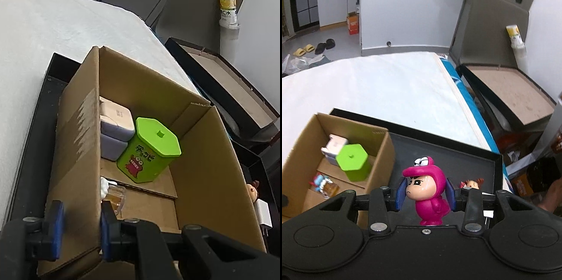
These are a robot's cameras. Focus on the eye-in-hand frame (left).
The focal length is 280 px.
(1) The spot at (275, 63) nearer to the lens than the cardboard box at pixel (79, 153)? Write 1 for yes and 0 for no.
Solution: 0
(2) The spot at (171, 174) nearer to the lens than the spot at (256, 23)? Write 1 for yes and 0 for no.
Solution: 1
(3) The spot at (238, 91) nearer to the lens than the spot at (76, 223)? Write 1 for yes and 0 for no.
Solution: 0
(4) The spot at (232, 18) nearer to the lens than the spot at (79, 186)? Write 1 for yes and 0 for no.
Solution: 0
